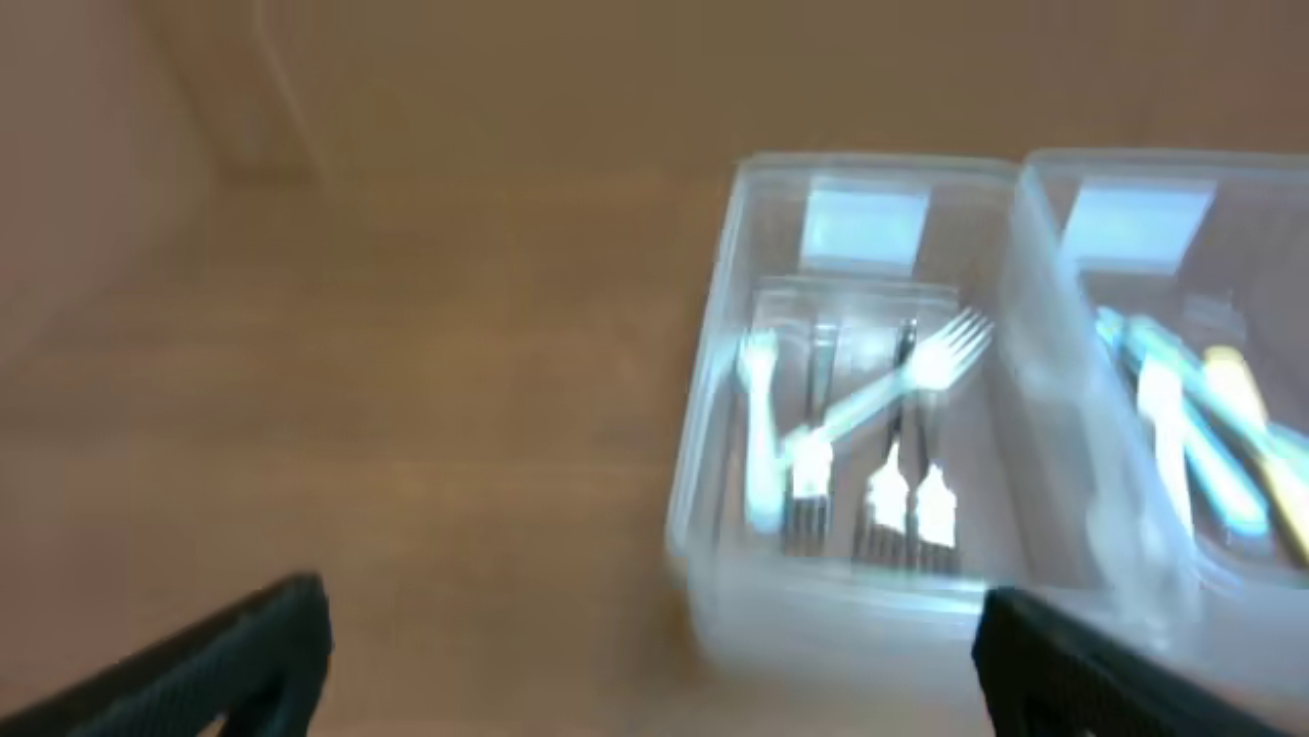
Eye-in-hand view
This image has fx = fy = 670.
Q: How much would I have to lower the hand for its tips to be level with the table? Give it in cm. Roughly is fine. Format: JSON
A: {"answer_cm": 22}
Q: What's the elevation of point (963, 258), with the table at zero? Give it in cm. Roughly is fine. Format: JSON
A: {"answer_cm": 3}
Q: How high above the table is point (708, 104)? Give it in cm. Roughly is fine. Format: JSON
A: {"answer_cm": 7}
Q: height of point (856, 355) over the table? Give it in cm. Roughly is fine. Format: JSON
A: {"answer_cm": 0}
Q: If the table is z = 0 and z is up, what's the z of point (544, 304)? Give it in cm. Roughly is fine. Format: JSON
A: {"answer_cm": 0}
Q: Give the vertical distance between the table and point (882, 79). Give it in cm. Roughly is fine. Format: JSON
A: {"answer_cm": 8}
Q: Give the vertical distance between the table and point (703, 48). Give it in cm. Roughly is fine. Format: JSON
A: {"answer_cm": 12}
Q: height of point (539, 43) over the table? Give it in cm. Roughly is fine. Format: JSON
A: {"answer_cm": 13}
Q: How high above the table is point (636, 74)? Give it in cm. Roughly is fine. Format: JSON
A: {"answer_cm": 10}
